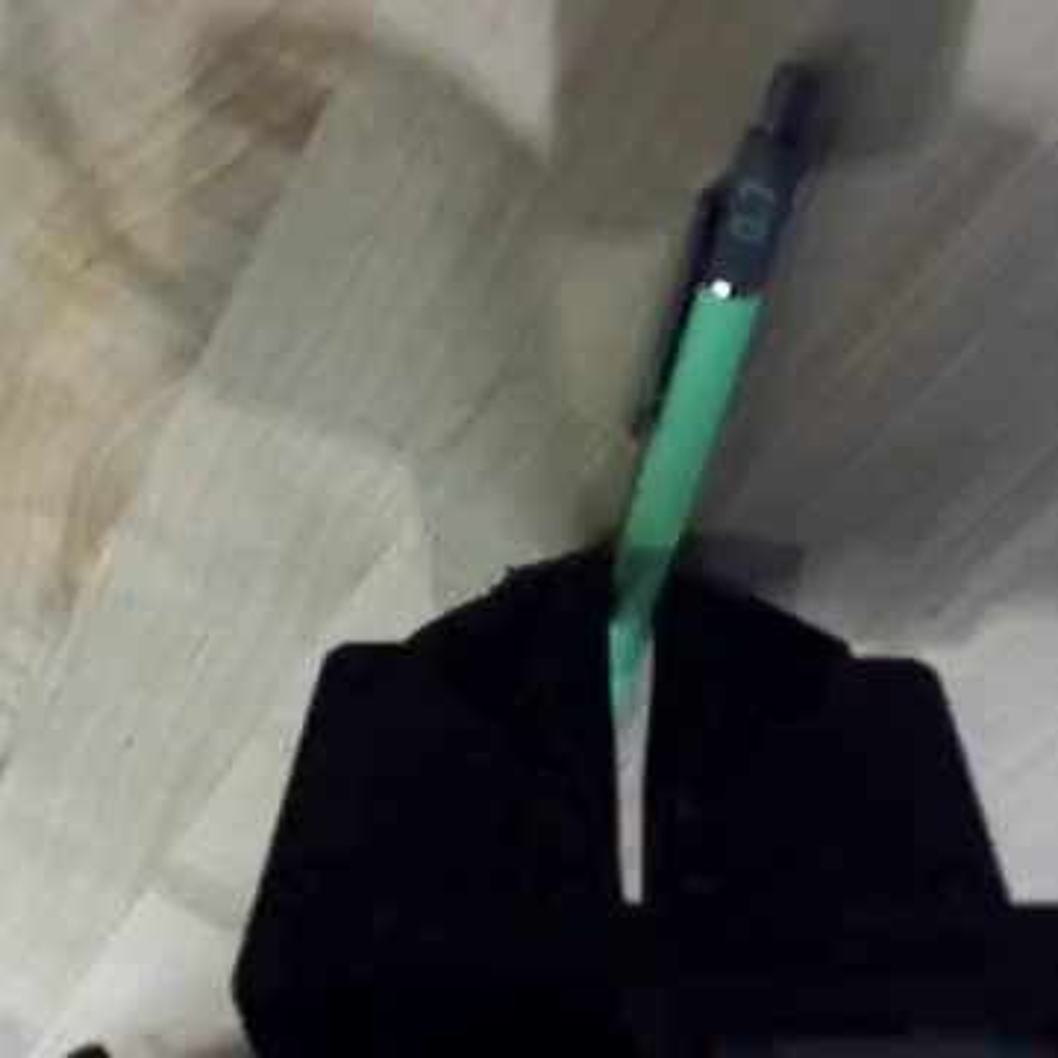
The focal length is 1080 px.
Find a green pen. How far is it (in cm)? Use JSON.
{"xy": [742, 216], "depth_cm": 15.7}
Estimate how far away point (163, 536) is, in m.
0.21
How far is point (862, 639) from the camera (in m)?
0.21
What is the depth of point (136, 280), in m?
0.18
